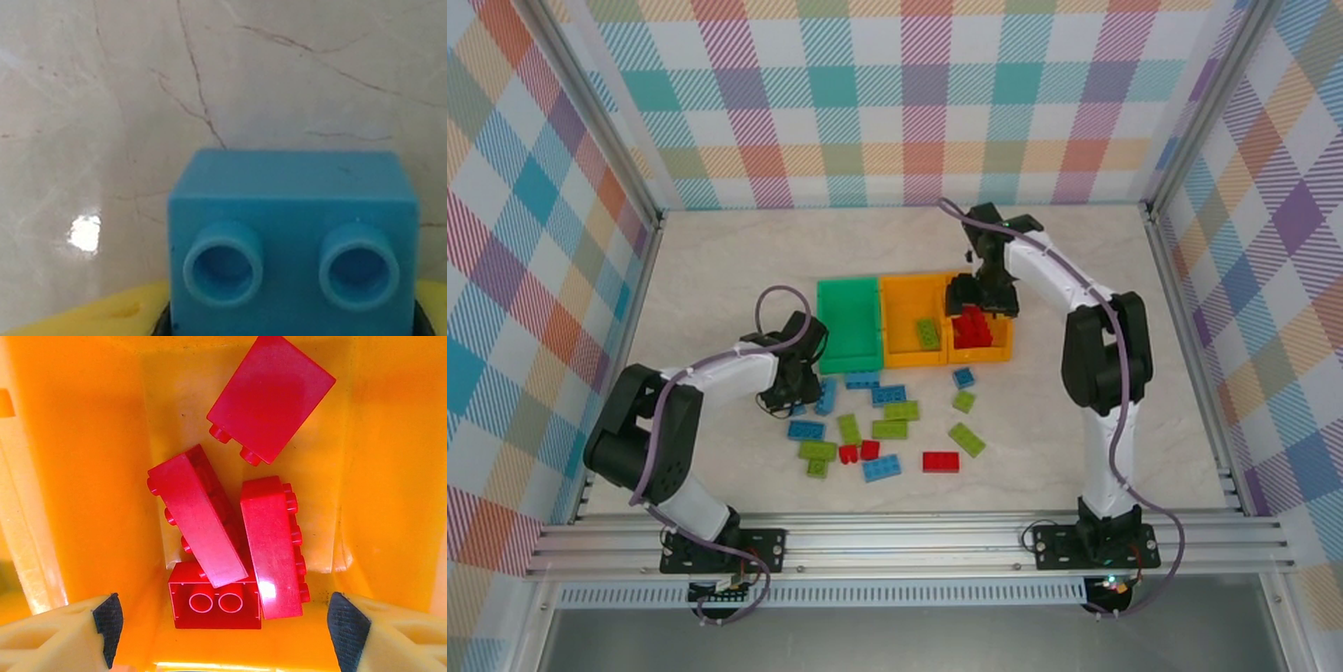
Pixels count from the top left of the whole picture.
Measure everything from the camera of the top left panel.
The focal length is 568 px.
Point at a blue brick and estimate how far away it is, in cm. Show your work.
Location: (293, 303)
Edges: (170, 294), (414, 294)
Size in the image = 414 - 170 = 244 px
True size ≈ 3.0 cm
Depth = focal length × true size / size in the image = 568 × 3.0 / 244 = 7.0 cm
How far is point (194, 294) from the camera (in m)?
0.068
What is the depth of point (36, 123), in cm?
8.8
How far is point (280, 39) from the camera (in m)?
0.085
